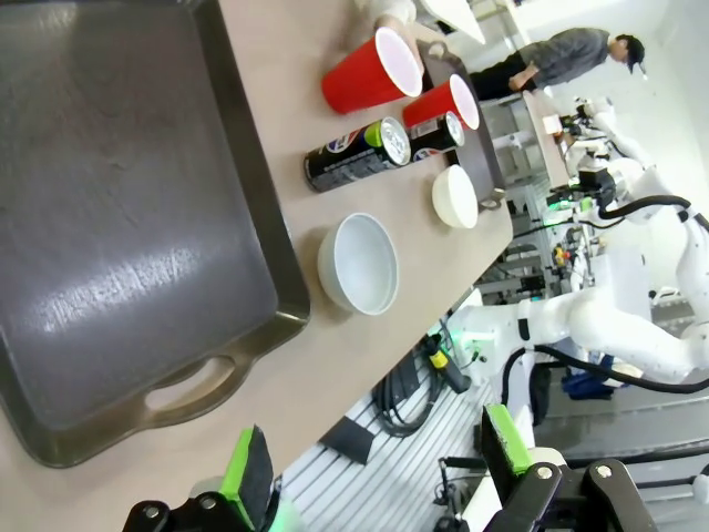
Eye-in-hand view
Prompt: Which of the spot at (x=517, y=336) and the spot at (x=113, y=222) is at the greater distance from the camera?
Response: the spot at (x=517, y=336)

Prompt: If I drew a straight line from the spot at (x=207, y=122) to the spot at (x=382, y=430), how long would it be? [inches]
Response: 23.4in

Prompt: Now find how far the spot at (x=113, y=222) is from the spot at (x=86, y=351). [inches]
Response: 3.9in

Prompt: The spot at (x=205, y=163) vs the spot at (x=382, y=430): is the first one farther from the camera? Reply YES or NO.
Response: NO

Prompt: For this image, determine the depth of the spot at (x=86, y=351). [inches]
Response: 9.2in

